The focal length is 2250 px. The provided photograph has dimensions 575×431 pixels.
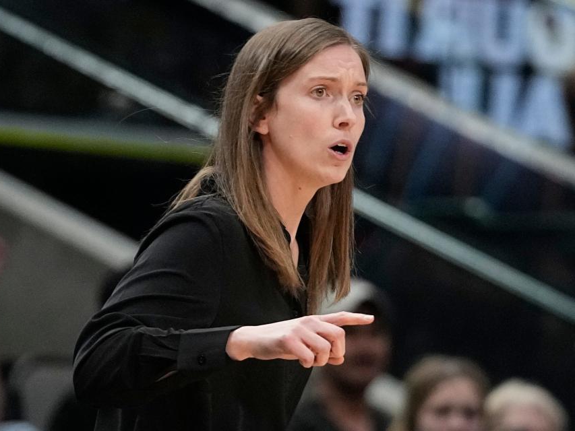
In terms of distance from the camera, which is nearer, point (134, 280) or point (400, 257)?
point (134, 280)

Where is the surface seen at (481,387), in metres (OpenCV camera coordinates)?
(0.70, 0.62, 8.10)

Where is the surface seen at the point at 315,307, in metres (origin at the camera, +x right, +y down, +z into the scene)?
(0.05, 0.17, 4.17)

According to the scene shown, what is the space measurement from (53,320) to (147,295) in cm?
638

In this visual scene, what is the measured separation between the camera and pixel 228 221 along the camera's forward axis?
3.63 meters

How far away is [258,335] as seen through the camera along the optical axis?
3.17m

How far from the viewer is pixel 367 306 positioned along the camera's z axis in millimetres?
8155

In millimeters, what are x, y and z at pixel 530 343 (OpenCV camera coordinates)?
(1106, 582, 10262)

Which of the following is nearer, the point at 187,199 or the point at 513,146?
the point at 187,199

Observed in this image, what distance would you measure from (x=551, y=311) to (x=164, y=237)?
7.02 metres

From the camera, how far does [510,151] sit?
13.4 m

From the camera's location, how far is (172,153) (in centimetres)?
1053

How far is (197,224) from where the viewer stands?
11.5ft

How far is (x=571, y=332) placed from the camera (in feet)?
33.8

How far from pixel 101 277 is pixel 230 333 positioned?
21.6 feet

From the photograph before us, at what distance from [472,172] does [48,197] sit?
3073mm

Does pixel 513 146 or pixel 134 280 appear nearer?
pixel 134 280

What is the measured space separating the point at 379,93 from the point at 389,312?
3.76 meters

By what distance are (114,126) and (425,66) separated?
16.0ft

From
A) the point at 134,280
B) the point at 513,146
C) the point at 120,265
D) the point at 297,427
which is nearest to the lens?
the point at 134,280

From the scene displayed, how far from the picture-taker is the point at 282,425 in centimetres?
385

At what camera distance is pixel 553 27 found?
1524cm

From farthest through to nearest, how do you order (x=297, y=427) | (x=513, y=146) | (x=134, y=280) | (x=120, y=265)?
(x=513, y=146) > (x=120, y=265) > (x=297, y=427) > (x=134, y=280)
